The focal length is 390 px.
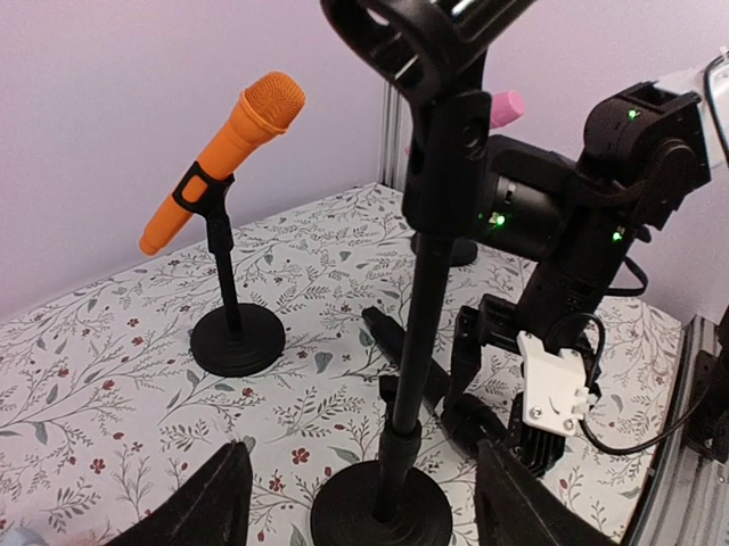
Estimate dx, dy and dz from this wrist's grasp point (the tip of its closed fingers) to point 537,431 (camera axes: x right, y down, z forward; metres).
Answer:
(0.104, 0.046, 0.108)

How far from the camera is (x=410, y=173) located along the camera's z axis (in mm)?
110

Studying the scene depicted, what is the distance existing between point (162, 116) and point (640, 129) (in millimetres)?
592

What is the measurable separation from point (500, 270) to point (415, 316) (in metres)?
0.496

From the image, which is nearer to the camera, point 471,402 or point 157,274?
point 471,402

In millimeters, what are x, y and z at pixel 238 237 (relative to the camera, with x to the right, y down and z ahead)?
(-211, -52, 645)

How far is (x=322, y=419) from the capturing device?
1.152 ft

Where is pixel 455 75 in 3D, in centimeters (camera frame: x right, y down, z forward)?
(2.2, -4.5, 8.1)

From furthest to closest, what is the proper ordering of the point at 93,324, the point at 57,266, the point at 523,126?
the point at 523,126 → the point at 57,266 → the point at 93,324

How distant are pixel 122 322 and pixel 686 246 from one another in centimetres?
86.2

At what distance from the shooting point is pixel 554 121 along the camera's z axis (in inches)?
23.26

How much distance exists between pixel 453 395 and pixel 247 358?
0.711 ft

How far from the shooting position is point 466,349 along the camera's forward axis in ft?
0.915

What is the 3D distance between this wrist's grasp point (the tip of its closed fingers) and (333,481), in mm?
227

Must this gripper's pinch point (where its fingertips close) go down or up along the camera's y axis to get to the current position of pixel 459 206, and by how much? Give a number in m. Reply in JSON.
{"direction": "up", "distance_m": 0.069}

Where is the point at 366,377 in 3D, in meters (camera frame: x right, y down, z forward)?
(0.005, 0.116, 0.399)

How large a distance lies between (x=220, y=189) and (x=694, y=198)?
0.669m

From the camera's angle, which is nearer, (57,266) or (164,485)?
(164,485)

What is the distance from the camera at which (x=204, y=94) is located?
21.37 inches

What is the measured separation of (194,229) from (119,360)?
297mm

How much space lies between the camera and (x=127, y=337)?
0.422 metres

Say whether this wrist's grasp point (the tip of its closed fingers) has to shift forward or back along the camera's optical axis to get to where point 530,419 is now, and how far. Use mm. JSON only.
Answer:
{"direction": "forward", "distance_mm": 107}

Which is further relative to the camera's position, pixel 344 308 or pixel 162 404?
pixel 344 308

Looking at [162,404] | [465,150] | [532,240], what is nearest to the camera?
[465,150]

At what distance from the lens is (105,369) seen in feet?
1.225

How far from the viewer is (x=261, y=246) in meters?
0.621

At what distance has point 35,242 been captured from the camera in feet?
1.429
